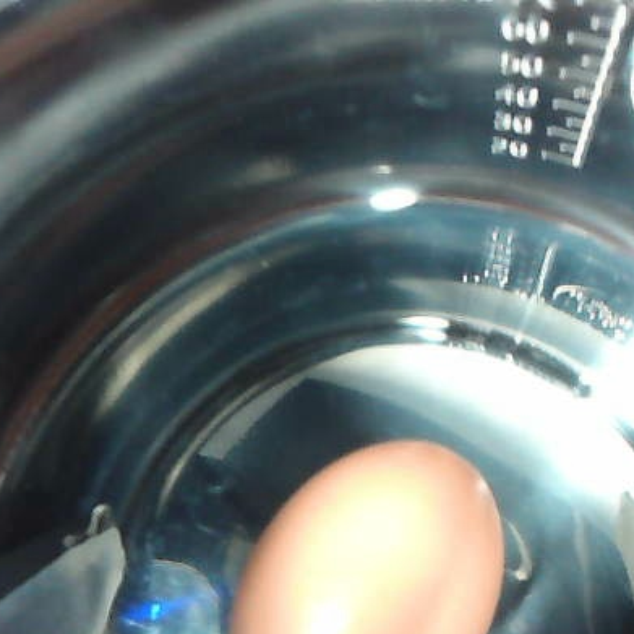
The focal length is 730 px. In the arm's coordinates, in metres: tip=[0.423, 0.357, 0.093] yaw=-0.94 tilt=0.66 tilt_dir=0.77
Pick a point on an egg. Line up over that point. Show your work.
Egg: pixel (367, 592)
Spot straight below the gripper: (375, 527)
Offset right in the picture: about 0.002 m
Offset up in the picture: about -0.011 m
Picture right, in the arm's axes = (cos(yaw), sin(yaw)) = (cos(-0.94), sin(-0.94)) = (0.590, -0.808)
Picture up, in the arm's axes = (-sin(yaw), cos(yaw)) = (0.808, 0.590)
Move = offset right * picture right + offset up * picture up = 0.002 * (0.590, -0.808) + (-0.011) * (0.808, 0.590) = (-0.008, -0.008) m
Target = tip + move = (0.423, 0.357) + (-0.008, -0.008) = (0.415, 0.349) m
Length of the move = sqrt((-0.008)^2 + (-0.008)^2) = 0.011 m
Lined up before the move (within 0.02 m)? 0.011 < 0.02, so yes
